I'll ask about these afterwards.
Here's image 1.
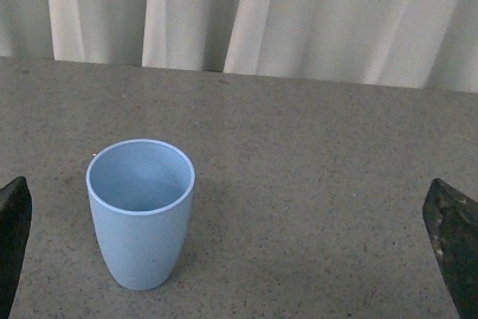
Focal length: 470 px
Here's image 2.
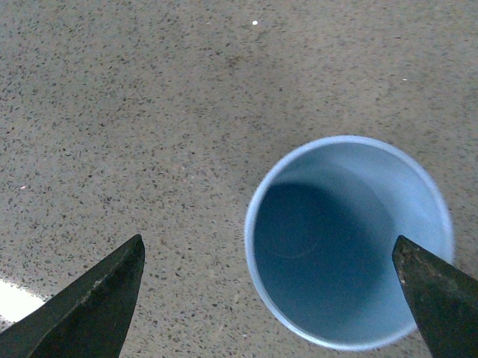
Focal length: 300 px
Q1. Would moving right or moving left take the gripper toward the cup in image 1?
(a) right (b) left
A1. b

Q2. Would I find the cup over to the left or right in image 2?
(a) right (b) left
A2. a

